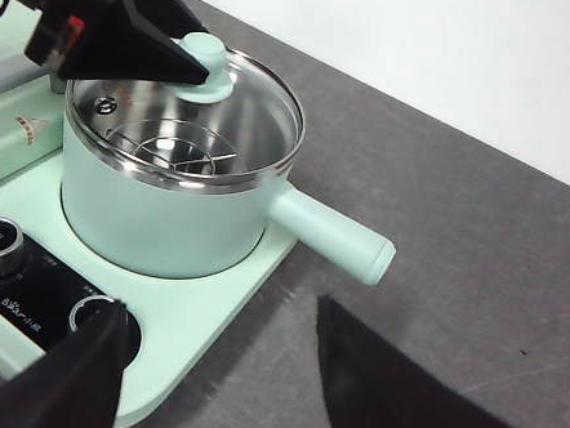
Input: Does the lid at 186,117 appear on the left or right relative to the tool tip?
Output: Left
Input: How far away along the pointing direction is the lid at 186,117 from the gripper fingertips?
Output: 31.0 centimetres
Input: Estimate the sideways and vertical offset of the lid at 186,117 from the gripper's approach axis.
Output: Left 2.6 centimetres, down 4.1 centimetres
